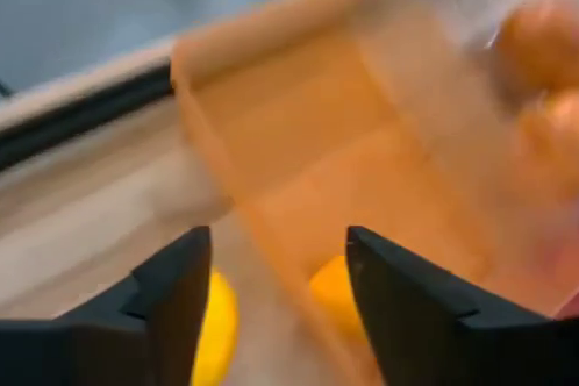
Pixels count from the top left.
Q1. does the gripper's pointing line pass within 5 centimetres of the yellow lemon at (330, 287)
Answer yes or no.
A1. No.

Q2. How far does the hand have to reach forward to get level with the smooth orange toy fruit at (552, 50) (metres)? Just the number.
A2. 0.230

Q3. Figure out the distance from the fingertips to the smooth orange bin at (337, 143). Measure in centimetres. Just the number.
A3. 20.1

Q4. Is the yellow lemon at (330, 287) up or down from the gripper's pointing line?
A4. down

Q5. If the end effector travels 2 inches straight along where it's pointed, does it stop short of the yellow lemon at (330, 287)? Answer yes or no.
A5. Yes.

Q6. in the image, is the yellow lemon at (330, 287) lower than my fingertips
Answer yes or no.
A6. Yes.

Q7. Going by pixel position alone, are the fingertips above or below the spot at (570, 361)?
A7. Above.

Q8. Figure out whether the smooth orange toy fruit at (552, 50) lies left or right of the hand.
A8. right

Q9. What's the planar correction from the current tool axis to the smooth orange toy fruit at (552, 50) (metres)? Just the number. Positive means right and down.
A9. (0.240, -0.051)

